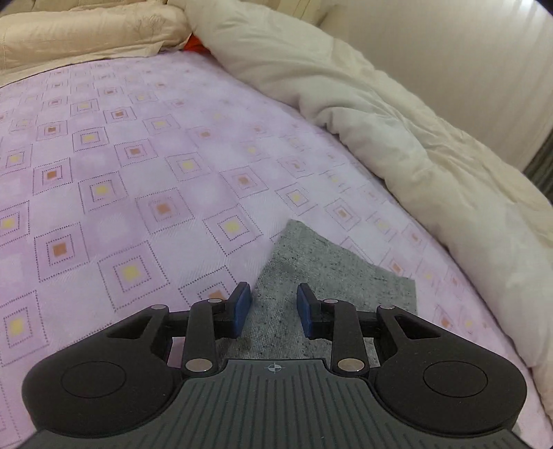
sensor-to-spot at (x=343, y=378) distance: 0.05m
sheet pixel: (x=120, y=173)
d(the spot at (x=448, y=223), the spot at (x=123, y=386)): 0.39m
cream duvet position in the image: (x=396, y=139)
